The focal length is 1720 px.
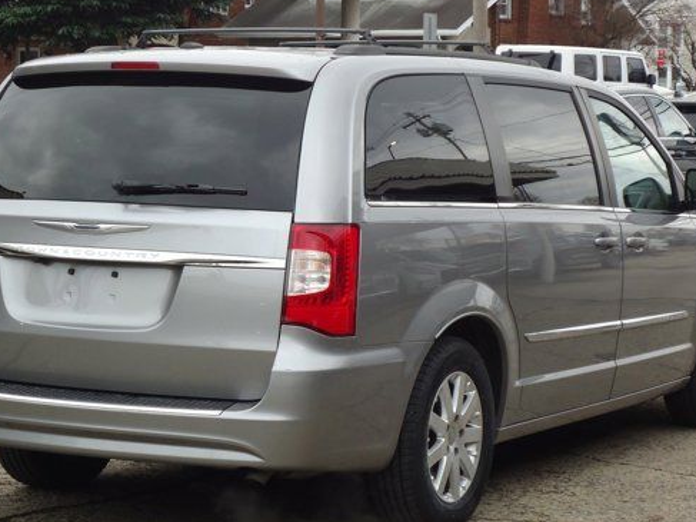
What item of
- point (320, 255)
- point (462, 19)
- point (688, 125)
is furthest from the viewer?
point (462, 19)

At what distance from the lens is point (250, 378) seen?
5.39 meters

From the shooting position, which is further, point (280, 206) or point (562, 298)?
point (562, 298)

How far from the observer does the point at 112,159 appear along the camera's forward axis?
18.9 feet

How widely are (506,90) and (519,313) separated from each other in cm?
90

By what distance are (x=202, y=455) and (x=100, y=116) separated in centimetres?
125

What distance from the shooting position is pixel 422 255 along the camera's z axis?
581 centimetres

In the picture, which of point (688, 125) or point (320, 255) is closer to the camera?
point (320, 255)

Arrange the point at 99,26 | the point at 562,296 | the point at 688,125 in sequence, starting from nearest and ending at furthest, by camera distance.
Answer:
the point at 562,296, the point at 688,125, the point at 99,26

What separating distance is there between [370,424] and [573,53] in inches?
1074

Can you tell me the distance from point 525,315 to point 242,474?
4.15 feet

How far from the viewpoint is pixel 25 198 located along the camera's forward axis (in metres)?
5.85

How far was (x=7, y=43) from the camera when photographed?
143 ft

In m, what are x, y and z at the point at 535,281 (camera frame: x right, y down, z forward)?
(0.71, 0.08, 6.54)

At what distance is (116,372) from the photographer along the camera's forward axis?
18.2 ft

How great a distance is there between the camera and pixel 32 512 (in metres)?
6.40

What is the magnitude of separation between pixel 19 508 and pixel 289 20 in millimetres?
49890

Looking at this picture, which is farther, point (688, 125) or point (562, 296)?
point (688, 125)

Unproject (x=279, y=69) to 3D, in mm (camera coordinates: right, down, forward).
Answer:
(-227, -635, 5708)

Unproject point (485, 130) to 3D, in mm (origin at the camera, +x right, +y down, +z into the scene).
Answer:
(509, -483, 6410)

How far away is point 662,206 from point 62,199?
3117 mm

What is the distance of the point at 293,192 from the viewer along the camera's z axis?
5.47 m

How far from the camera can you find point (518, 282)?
21.1ft
